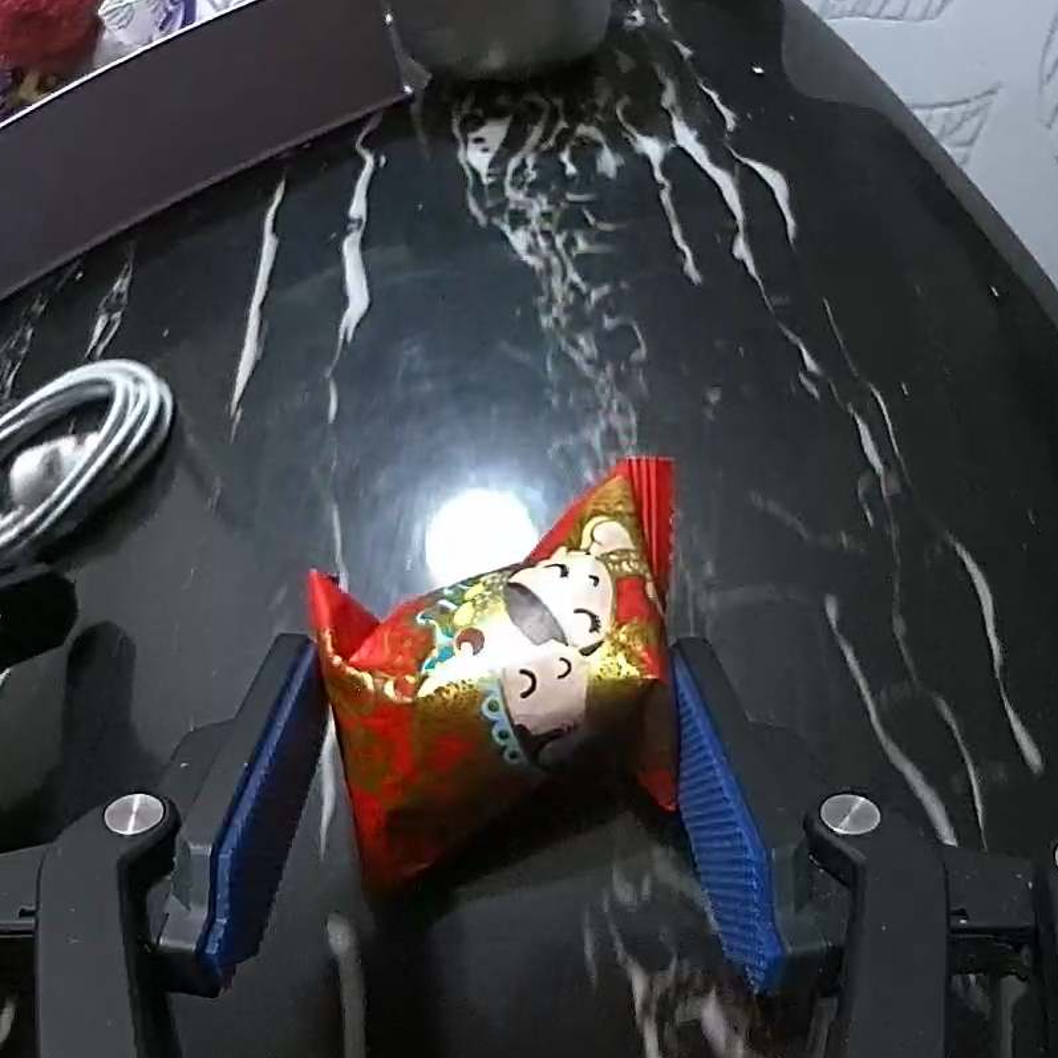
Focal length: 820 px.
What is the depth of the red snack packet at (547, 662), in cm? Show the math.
Actual span ~ 4.7 cm
Edge pixels: (336, 723), (664, 629)
Apparent span = sqrt((664 - 336)**2 + (723 - 629)**2) = 341 px
Distance from the camera = focal length * actual span / apparent span = 820 * 4.7 / 341 = 11.3 cm
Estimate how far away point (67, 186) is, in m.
0.243
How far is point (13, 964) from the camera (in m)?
0.060
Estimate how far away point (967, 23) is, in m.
0.326
